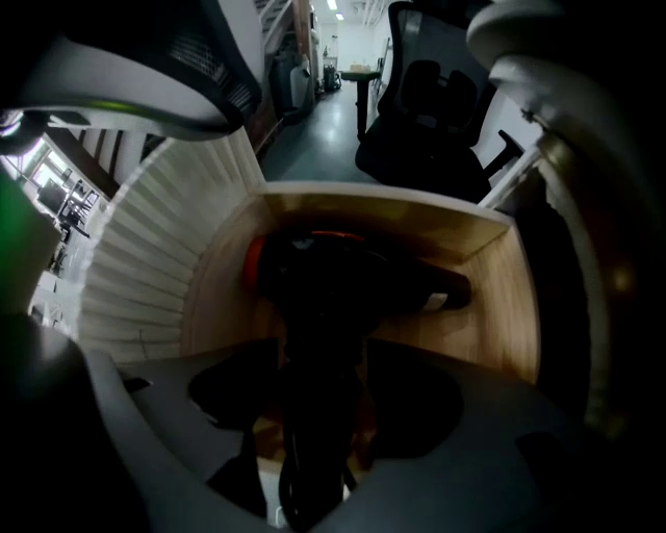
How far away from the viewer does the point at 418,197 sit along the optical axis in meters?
0.105

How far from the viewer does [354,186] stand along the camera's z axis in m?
0.108

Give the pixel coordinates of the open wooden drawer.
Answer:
(500, 313)

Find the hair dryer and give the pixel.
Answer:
(343, 276)

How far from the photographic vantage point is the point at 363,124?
51.5 cm
